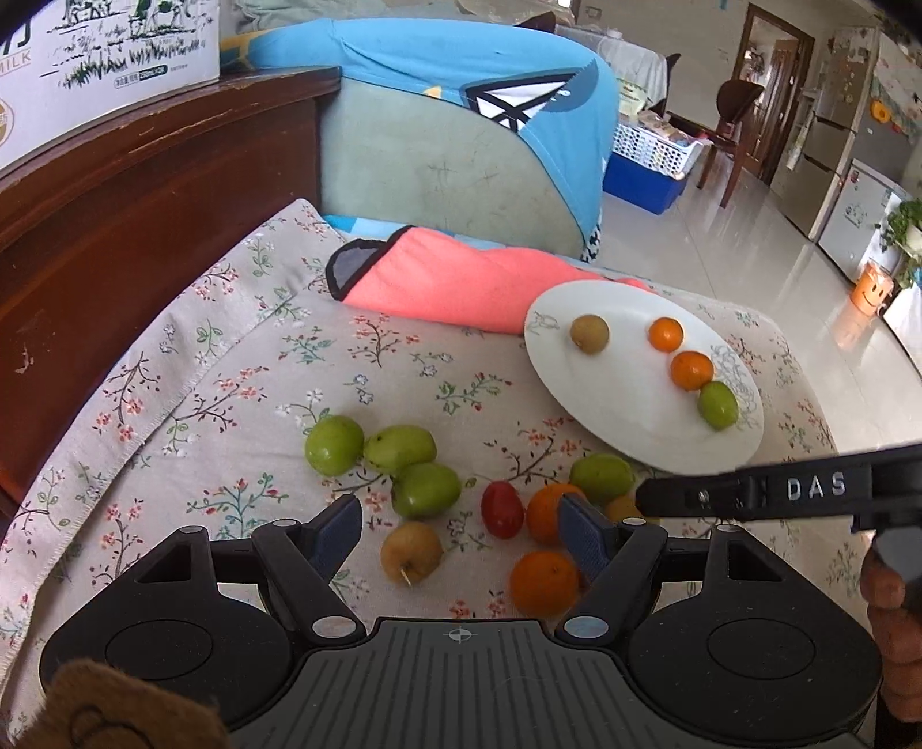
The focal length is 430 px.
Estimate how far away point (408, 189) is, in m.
0.443
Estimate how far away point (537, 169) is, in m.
0.394
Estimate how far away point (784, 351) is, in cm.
38.3
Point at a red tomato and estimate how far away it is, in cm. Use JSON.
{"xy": [502, 509], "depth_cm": 20.5}
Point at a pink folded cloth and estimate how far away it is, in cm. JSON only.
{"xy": [456, 283], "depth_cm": 32.9}
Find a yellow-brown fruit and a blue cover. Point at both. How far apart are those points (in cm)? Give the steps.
Yellow-brown fruit: pixel (411, 552), depth: about 17.9 cm
Blue cover: pixel (415, 60), depth: about 33.4 cm
Difference in the image plane: about 40.9 cm
Depth difference = 33.4 - 17.9 = 15.5 cm
Distance = sqrt(difference in the image plane^2 + depth difference^2) = sqrt(40.9^2 + 15.5^2) = 43.7 cm
